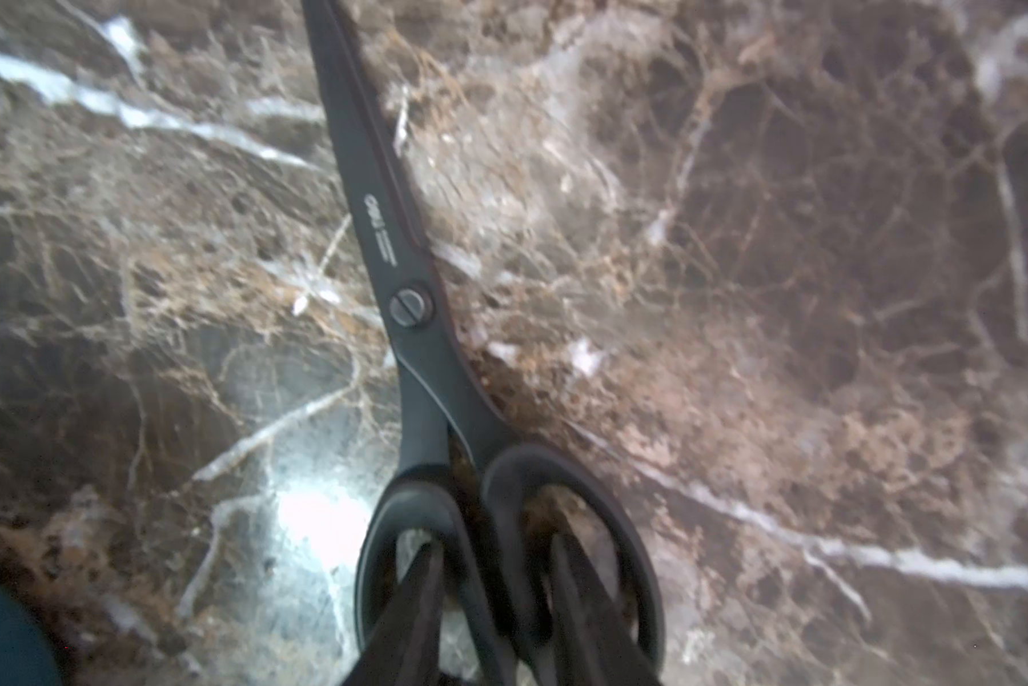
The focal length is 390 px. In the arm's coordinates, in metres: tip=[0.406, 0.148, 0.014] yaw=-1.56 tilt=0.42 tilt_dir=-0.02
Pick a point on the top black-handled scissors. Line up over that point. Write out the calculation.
Top black-handled scissors: at (500, 591)
Going straight down, the gripper lands at: (491, 563)
Offset right in the image ~ 0.002 m
Offset up in the image ~ -0.006 m
Image right, in the arm's axes = (cos(yaw), sin(yaw)) = (cos(-1.56), sin(-1.56)) = (0.011, -1.000)
Image up, in the arm's axes = (-sin(yaw), cos(yaw)) = (1.000, 0.011)
Move = offset right * image right + offset up * image up = 0.002 * (0.011, -1.000) + (-0.006) * (1.000, 0.011) = (-0.006, -0.002) m
Target = tip + move = (0.406, 0.148) + (-0.006, -0.002) = (0.400, 0.146) m
Distance to move = sqrt((-0.006)**2 + (-0.002)**2) = 0.006 m
Lined up before moving (within 0.02 m)? 0.006 < 0.02, so yes
